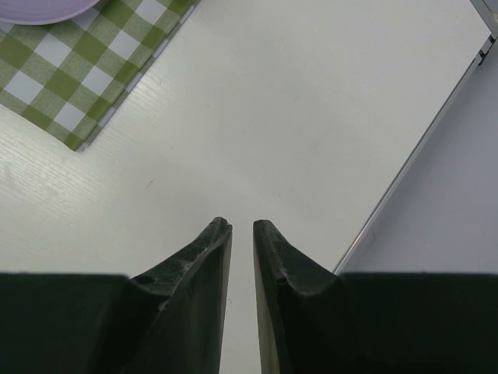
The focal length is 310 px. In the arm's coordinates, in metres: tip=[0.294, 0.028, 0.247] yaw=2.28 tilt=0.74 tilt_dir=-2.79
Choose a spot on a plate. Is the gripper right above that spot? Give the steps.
Plate: pixel (29, 13)
Going straight down, the gripper lands at: (185, 164)
Gap right in the image ≈ -0.143 m
Gap up in the image ≈ 0.149 m
Image right, in the arm's axes = (cos(yaw), sin(yaw)) = (cos(2.28), sin(2.28)) = (-0.651, 0.759)
Image up, in the arm's axes = (-sin(yaw), cos(yaw)) = (-0.759, -0.651)
Move = gap right · image right + gap up · image up = -0.143 · (-0.651, 0.759) + 0.149 · (-0.759, -0.651) = (-0.020, -0.206) m
Goal = tip + move = (0.294, 0.028) + (-0.020, -0.206) = (0.274, -0.178) m
Distance to move = √((-0.020)² + (-0.206)²) = 0.207 m
Lined up (within 0.02 m)? 0.207 ≥ 0.02, so no
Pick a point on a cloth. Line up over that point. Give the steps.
Cloth: pixel (71, 70)
Going straight down, the gripper lands at: (185, 164)
Gap right in the image ≈ -0.115 m
Gap up in the image ≈ 0.103 m
Image right, in the arm's axes = (cos(yaw), sin(yaw)) = (cos(2.28), sin(2.28)) = (-0.651, 0.759)
Image up, in the arm's axes = (-sin(yaw), cos(yaw)) = (-0.759, -0.651)
Move = gap right · image right + gap up · image up = -0.115 · (-0.651, 0.759) + 0.103 · (-0.759, -0.651) = (-0.003, -0.154) m
Goal = tip + move = (0.294, 0.028) + (-0.003, -0.154) = (0.291, -0.126) m
Distance to move = √((-0.003)² + (-0.154)²) = 0.154 m
Lined up to begin with (within 0.02 m)? 0.154 ≥ 0.02, so no
